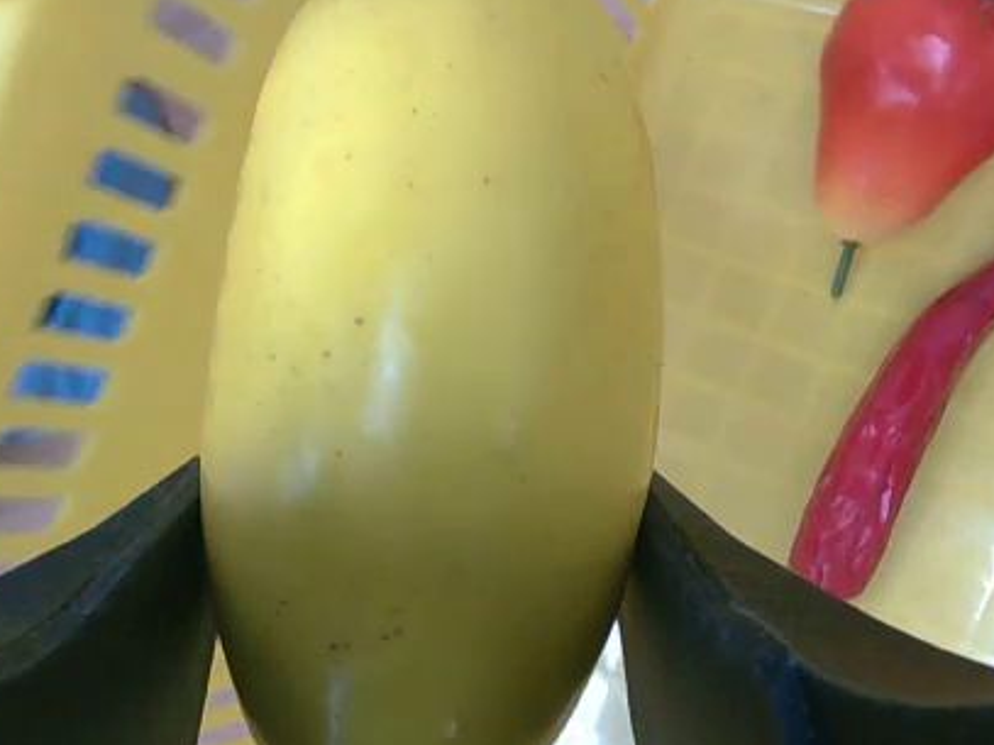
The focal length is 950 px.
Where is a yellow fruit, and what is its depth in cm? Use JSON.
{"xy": [423, 318], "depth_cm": 9.8}
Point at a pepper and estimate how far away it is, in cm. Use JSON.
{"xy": [926, 86], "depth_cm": 26.9}
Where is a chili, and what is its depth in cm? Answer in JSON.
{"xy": [936, 392], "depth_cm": 28.4}
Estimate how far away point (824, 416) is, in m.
0.315
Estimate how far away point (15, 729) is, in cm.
7.5
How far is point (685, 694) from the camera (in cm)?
10.2
